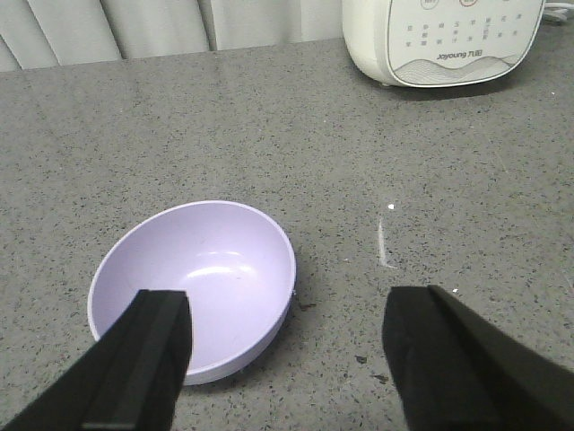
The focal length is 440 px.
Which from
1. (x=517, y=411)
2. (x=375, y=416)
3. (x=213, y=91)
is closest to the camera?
(x=517, y=411)

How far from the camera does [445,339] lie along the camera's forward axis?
9.3cm

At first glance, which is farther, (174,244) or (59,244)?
(59,244)

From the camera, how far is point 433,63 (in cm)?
46.5

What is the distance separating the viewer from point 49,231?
417 mm

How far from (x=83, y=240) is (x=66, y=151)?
151mm

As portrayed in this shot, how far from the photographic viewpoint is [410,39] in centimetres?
44.9

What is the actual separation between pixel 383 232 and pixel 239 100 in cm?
26.8

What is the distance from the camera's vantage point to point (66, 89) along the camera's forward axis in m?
0.610

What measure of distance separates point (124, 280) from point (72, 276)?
8.8 centimetres

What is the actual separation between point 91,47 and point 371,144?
44.3 centimetres

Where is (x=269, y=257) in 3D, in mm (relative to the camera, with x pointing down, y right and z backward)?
(41, -12, -324)

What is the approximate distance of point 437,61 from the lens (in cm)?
46.3

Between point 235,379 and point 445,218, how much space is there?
0.702ft

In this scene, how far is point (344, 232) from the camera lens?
0.379m

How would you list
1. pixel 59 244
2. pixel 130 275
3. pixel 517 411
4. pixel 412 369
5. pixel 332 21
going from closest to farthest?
pixel 517 411 < pixel 412 369 < pixel 130 275 < pixel 59 244 < pixel 332 21

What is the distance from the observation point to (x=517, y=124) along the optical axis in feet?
1.501

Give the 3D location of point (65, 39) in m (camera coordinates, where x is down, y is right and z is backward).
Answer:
(-0.230, -0.312, -0.634)

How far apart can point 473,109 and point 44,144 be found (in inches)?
19.15

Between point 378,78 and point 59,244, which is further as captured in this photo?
point 378,78

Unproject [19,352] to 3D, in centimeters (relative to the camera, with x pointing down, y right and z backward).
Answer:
(11.1, -19.6, -32.9)

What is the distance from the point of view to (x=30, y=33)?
62.9cm

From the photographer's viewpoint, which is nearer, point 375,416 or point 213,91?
point 375,416
